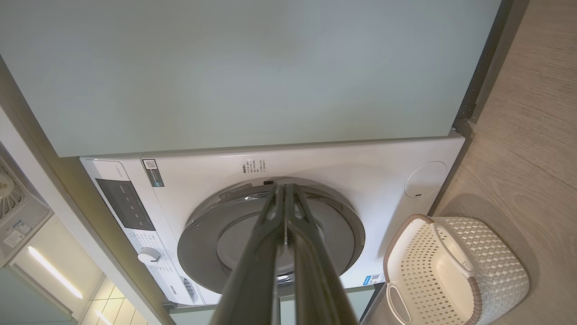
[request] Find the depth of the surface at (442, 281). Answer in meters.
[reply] 0.582
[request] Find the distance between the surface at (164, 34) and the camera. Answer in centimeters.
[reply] 30.0
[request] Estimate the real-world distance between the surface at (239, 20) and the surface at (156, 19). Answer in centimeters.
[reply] 11.0
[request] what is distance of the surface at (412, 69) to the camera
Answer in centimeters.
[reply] 37.4
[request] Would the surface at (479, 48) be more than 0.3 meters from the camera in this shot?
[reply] yes
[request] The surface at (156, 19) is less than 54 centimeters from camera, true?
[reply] yes
